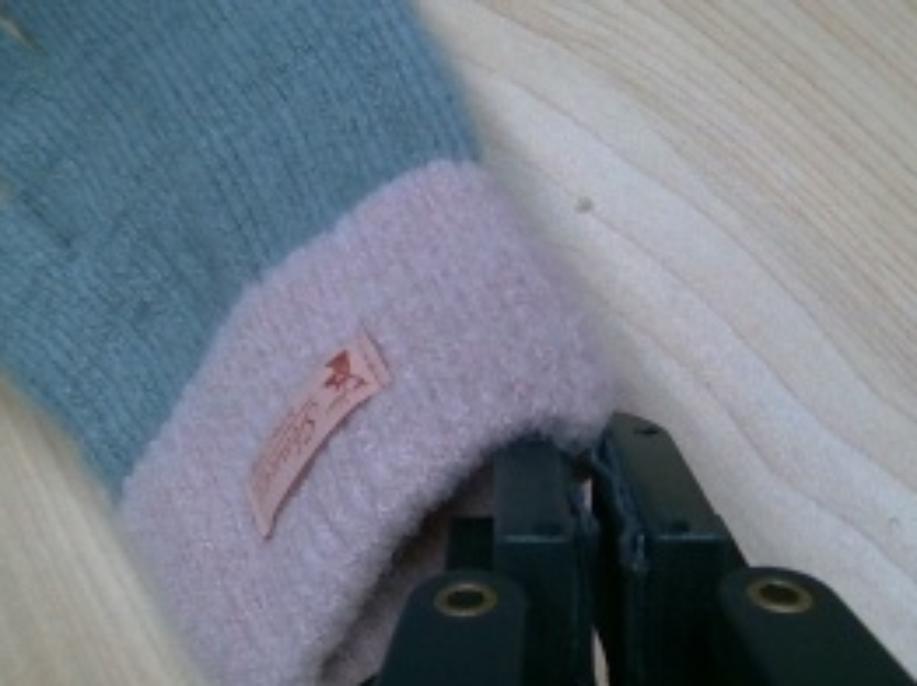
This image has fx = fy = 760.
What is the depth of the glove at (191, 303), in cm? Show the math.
True span ≈ 10.8 cm
Opposite edges: (45, 411), (460, 107)
Apparent span = √((460 − 45)² + (411 − 107)²) = 514 px
Distance from the camera = focal length × true span / apparent span = 760 × 10.8 / 514 = 16.0 cm
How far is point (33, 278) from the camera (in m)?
0.163
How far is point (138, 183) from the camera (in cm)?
16.9
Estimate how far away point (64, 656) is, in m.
0.145
